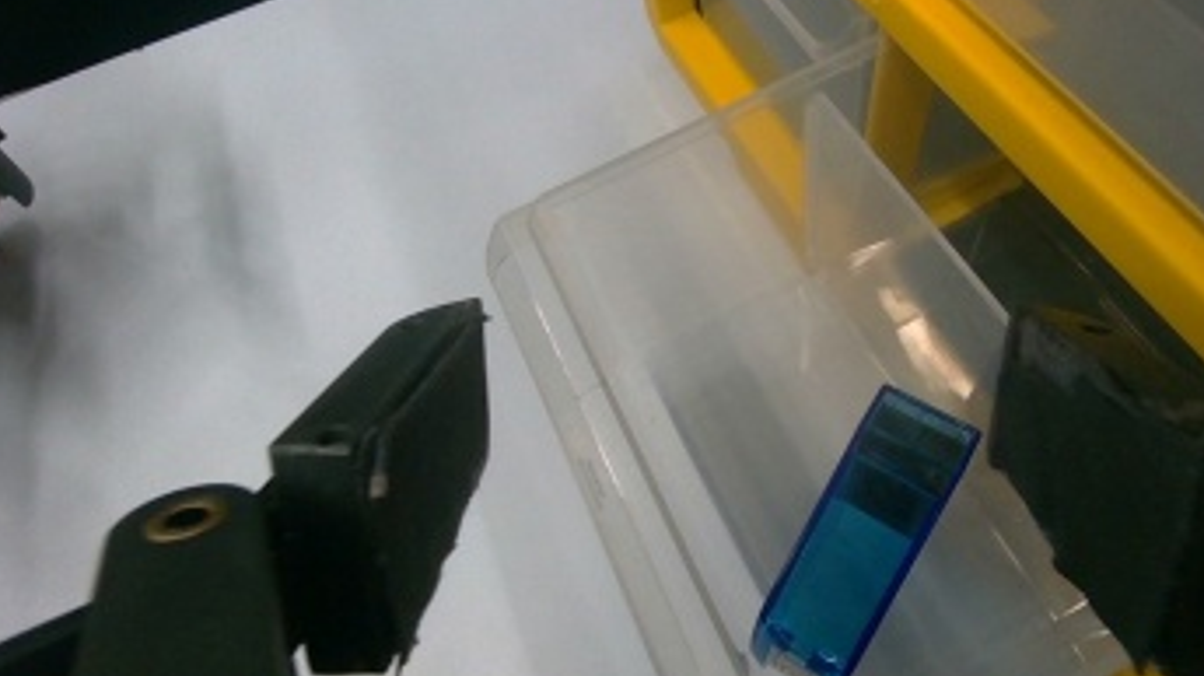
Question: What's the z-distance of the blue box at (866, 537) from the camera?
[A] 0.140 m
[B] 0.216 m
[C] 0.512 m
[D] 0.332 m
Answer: A

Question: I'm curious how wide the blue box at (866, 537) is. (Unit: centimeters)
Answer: 2.0 cm.

